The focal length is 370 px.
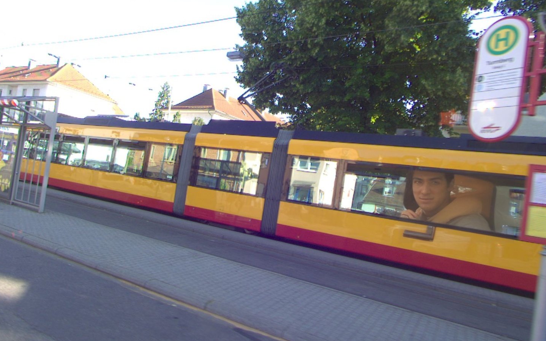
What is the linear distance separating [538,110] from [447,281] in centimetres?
522

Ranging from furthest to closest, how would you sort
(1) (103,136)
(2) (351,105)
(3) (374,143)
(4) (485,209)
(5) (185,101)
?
(5) (185,101) > (2) (351,105) > (1) (103,136) > (3) (374,143) > (4) (485,209)

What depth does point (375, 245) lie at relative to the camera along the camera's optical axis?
9465 mm

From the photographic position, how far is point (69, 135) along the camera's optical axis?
15480 mm

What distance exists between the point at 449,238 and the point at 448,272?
72cm

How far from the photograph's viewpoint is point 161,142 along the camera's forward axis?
1309 centimetres

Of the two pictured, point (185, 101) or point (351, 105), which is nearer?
point (351, 105)

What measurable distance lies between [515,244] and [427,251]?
1.69 meters

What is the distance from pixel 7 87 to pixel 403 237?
58.8 metres

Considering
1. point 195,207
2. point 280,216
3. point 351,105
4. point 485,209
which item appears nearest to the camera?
point 485,209

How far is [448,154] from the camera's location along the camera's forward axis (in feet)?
29.7

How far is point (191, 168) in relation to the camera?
490 inches

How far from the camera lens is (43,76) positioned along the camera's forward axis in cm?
4810

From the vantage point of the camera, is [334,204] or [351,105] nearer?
[334,204]

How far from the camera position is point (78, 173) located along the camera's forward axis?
588 inches

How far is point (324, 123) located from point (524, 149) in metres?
7.27

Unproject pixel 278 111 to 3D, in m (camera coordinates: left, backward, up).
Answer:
(-0.19, -15.26, 2.30)

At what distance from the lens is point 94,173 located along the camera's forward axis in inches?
569

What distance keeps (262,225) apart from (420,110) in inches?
305

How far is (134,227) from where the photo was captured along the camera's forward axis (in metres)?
9.49

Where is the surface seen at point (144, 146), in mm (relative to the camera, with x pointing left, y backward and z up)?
(5828, -16535, 1038)

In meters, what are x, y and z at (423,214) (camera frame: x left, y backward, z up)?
(-3.51, -9.13, -1.01)

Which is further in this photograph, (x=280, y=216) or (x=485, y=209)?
(x=280, y=216)
